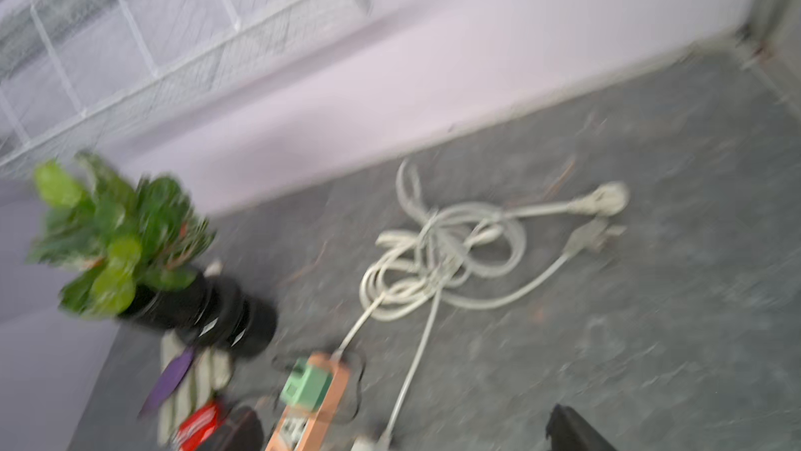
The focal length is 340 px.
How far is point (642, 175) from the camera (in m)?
0.421
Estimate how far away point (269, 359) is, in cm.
49.4
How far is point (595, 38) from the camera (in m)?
0.460
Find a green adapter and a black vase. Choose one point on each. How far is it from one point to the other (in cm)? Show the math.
Green adapter: pixel (310, 379), depth ≈ 37.4 cm
Black vase: pixel (216, 316), depth ≈ 44.3 cm
Gap in the image plane ≈ 15.0 cm
Depth gap = 44.3 − 37.4 = 6.9 cm
Distance = √(gap in the image plane² + depth gap²) = √(15.0² + 6.9²) = 16.5 cm
